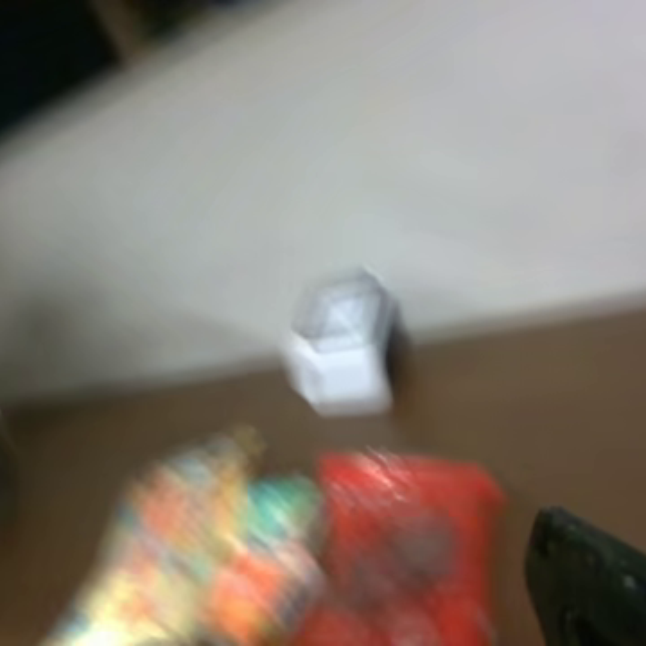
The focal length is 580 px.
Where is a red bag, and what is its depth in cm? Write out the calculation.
Location: (413, 505)
Endpoints: (328, 548), (487, 559)
Apparent size = sqrt((487 - 328)^2 + (559 - 548)^2) = 159 px
Actual size: about 9.4 cm
Depth = focal length * actual size / apparent size = 580 * 9.4 / 159 = 34.3 cm
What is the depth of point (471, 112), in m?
0.539
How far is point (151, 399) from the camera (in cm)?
79.8
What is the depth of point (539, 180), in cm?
54.1
